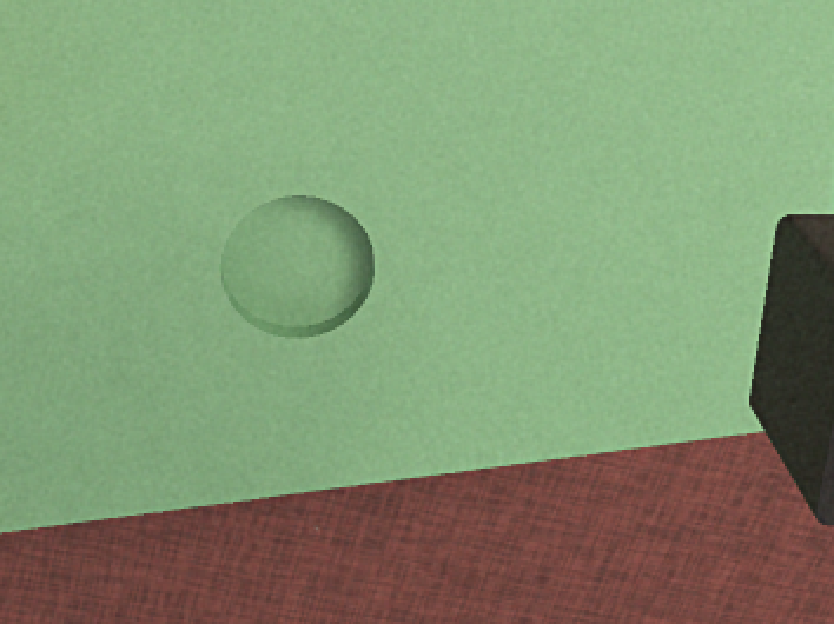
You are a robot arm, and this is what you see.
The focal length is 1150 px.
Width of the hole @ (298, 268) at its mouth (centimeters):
3 cm
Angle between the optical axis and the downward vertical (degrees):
26 degrees
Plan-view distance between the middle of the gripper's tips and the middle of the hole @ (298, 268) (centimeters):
3 cm
